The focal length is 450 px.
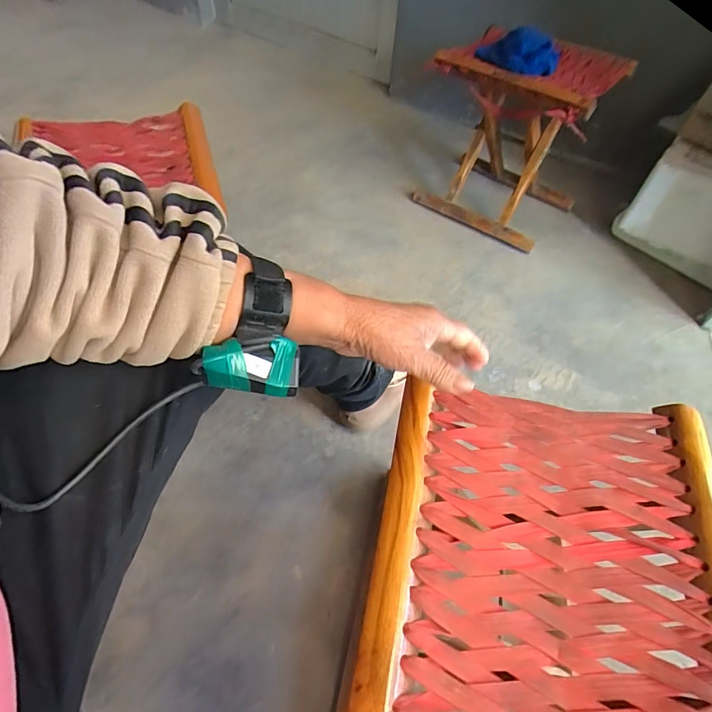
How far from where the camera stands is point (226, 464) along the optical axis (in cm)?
65.6

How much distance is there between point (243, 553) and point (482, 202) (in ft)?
3.270

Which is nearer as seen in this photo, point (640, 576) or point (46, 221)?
point (46, 221)

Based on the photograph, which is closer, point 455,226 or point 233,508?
point 233,508

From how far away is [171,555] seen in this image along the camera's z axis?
1.900 feet

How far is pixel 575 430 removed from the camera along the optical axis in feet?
1.258

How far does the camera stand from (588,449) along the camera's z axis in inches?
14.72

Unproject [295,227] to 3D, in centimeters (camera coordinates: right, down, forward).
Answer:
(-13.3, -28.1, 97.9)

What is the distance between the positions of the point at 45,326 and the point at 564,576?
0.375m

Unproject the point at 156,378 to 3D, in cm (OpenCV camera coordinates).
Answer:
(-15.5, 1.8, 34.7)

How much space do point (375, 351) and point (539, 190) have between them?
914mm

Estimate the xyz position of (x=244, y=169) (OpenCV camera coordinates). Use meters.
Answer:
(-0.256, -0.430, 1.033)

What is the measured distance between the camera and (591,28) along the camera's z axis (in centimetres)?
99.2

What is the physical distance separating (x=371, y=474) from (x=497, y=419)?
1.000 feet

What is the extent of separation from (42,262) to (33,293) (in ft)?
0.060

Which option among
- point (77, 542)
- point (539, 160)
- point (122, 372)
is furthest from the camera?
point (539, 160)

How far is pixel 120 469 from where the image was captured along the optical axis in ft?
1.059

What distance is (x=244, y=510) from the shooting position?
0.617 m

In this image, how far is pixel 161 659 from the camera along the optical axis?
51.4 centimetres

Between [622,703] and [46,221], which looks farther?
[622,703]

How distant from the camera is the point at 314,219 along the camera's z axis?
3.281 feet

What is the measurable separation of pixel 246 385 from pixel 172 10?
1.857 metres

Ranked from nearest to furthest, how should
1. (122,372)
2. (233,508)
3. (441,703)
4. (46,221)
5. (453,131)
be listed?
(46,221) → (441,703) → (122,372) → (233,508) → (453,131)
